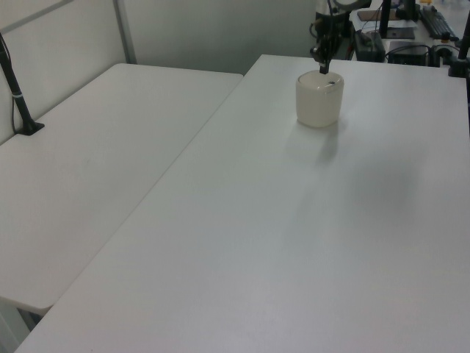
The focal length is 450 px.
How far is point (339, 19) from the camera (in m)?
1.142
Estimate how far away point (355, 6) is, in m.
0.991
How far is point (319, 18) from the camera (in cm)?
115.3
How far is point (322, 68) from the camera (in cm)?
125.7
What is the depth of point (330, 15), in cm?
113.6
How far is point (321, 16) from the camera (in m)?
1.151
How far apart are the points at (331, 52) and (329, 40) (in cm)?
4.6
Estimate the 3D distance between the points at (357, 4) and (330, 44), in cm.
21.1
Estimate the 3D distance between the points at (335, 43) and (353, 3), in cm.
23.2
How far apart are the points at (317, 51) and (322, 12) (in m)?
0.101
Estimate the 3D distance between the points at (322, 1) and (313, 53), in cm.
13.5
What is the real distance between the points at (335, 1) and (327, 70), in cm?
28.0
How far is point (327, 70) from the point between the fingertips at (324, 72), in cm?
1.4
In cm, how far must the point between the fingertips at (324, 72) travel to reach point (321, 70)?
1.8
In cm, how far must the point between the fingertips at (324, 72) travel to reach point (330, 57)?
5.0
